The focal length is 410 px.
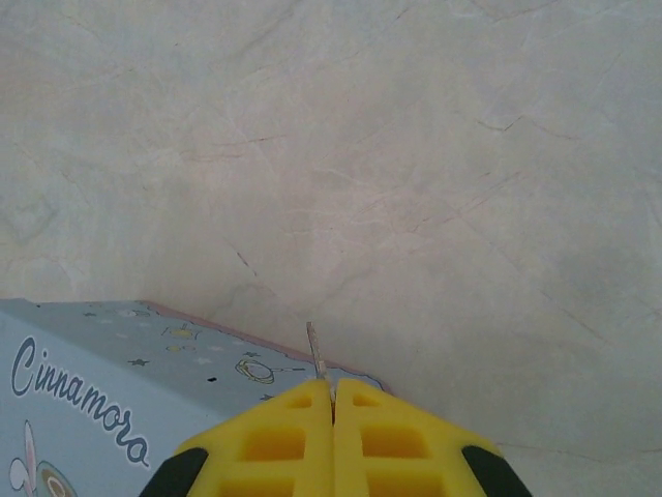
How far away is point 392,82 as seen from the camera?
6.37 inches

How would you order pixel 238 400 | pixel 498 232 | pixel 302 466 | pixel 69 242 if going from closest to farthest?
1. pixel 302 466
2. pixel 238 400
3. pixel 498 232
4. pixel 69 242

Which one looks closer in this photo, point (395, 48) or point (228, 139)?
point (395, 48)

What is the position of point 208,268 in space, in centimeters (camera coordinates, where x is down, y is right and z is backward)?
(1.0, -6.1, -20.9)

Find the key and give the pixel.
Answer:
(316, 352)

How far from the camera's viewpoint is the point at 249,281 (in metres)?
0.19

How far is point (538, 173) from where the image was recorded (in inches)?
5.20

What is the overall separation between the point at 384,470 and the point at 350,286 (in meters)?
0.11

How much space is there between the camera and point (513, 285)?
5.26 inches

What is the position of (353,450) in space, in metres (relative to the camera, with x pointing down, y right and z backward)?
(0.032, 0.004, -0.064)

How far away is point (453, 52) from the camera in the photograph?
0.15 m

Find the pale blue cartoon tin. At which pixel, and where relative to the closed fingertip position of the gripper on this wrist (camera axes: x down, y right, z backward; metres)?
(93,414), offset (0.013, -0.069, -0.025)

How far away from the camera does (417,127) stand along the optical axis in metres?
0.15

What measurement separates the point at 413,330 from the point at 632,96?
0.330 ft

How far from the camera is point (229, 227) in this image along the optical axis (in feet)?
0.67

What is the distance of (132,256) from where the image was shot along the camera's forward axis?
0.24 meters

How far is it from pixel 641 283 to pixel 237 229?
160 mm

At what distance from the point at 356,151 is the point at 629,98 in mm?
92

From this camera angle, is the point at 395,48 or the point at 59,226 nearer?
the point at 395,48
